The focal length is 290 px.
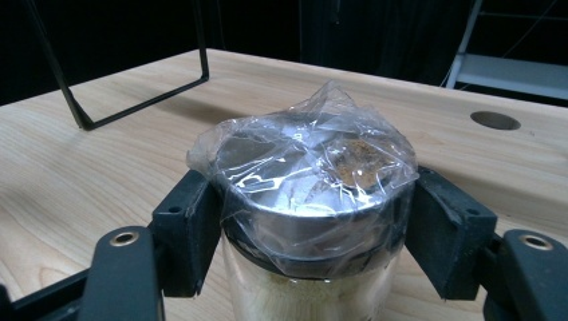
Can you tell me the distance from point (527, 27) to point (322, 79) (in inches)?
60.35

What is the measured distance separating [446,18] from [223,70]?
1.677 meters

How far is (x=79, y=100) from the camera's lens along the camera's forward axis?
39.2 cm

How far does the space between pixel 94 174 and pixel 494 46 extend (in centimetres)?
184.2

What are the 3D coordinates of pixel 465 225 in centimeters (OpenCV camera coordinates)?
(4.0, 1.4, 6.4)

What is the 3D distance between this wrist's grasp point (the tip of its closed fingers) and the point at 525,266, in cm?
7.1

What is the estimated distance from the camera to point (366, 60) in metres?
2.000

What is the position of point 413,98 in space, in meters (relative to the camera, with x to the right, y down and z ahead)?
(0.173, -0.083, 0.388)

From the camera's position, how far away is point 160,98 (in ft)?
1.284

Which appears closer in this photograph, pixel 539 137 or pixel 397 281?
pixel 397 281

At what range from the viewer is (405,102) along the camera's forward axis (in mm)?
377

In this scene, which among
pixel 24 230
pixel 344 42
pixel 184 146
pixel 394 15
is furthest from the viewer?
pixel 394 15

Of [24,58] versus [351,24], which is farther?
[351,24]

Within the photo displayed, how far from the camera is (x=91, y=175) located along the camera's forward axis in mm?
252

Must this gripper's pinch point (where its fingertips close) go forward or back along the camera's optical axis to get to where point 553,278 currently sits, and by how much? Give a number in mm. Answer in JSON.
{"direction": "back", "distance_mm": 63}

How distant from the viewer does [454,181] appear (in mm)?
240

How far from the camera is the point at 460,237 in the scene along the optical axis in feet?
0.215

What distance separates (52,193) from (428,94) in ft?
1.429

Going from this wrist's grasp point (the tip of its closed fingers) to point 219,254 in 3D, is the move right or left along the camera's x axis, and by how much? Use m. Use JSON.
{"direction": "left", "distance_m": 0.049}

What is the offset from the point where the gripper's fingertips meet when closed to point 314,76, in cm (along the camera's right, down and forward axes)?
(4.0, -13.9, 35.0)

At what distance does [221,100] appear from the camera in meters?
0.387

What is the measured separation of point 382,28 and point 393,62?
22.3cm

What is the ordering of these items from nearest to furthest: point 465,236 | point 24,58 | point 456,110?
point 465,236 < point 456,110 < point 24,58

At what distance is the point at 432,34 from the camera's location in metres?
1.717

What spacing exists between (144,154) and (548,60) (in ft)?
6.118

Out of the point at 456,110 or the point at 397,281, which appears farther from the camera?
the point at 456,110

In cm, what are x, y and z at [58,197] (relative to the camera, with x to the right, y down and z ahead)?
(-17.8, 2.9, 22.9)
